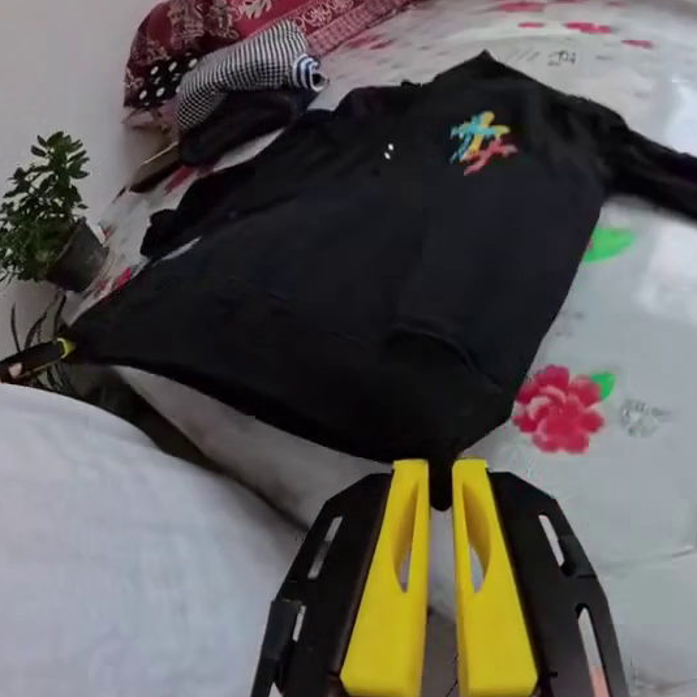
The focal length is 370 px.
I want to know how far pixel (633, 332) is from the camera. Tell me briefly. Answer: 32.9 cm.
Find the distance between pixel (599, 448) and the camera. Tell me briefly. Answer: Pixel (599, 448) sits about 28.7 cm away.
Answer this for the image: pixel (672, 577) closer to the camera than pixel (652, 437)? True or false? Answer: true
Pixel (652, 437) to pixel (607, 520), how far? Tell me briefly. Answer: 9.8 cm or so.
